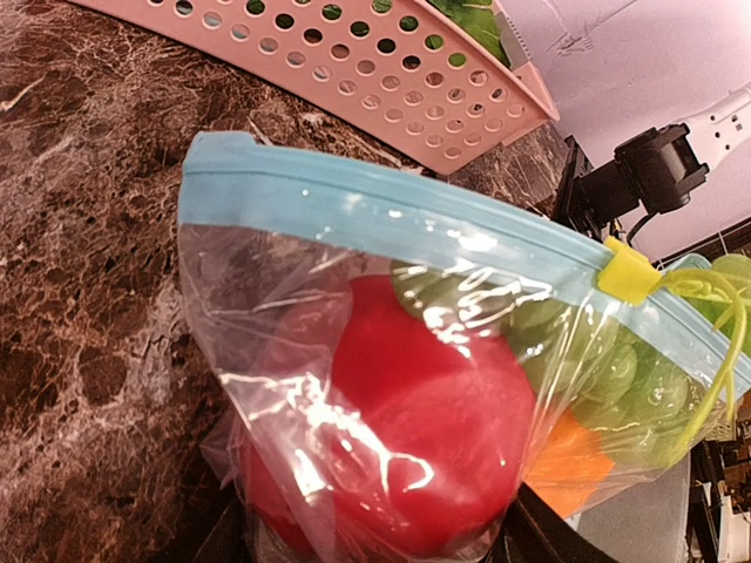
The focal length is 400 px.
* **claw tip to the light blue zipper distance:** 3.0 in.
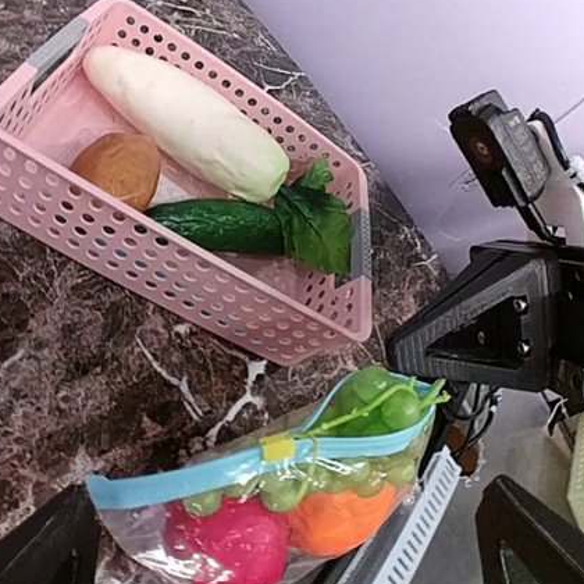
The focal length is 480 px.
* **claw tip to the blue zipper strip distance:** 4.3 in.
